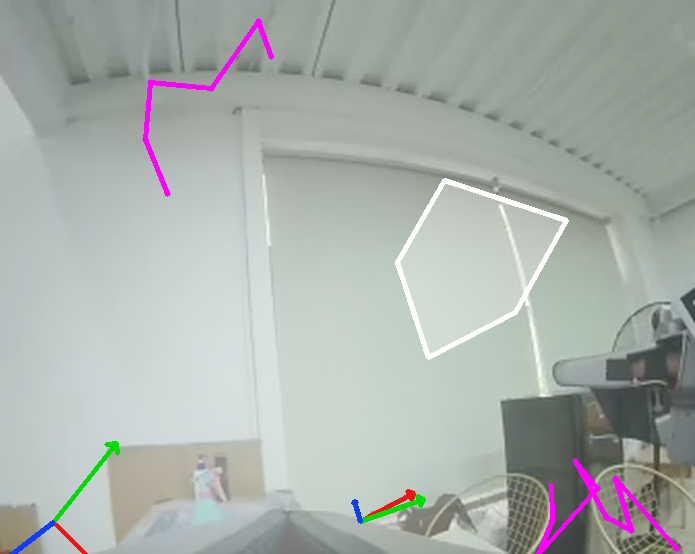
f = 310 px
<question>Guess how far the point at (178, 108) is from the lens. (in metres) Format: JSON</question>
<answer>{"estimate_m": 1.65}</answer>
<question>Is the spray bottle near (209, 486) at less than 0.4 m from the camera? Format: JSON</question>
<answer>{"estimate": false}</answer>
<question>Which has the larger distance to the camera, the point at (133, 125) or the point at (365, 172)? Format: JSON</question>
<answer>{"estimate": "point at (365, 172)"}</answer>
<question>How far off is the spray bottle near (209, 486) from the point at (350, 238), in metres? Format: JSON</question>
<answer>{"estimate_m": 1.47}</answer>
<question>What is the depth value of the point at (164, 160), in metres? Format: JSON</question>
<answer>{"estimate_m": 1.49}</answer>
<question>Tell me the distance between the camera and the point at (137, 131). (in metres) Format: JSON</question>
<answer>{"estimate_m": 1.52}</answer>
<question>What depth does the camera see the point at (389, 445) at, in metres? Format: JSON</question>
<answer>{"estimate_m": 1.47}</answer>
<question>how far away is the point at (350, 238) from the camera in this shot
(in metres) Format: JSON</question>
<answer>{"estimate_m": 1.86}</answer>
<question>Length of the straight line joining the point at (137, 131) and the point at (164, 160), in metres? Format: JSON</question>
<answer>{"estimate_m": 0.30}</answer>
